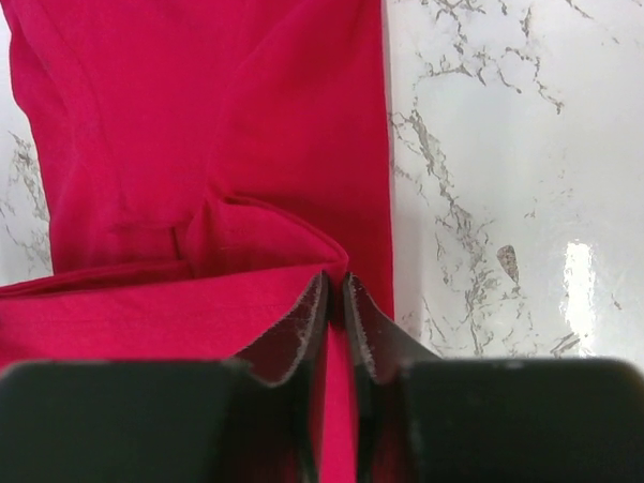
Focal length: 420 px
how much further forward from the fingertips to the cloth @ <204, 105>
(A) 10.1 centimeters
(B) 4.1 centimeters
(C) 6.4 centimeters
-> (A)
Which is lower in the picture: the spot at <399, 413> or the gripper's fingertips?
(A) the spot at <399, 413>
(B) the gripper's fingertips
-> (A)
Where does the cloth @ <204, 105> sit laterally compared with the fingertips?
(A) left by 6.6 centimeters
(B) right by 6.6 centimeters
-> (A)
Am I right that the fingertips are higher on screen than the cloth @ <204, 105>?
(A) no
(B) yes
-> (A)
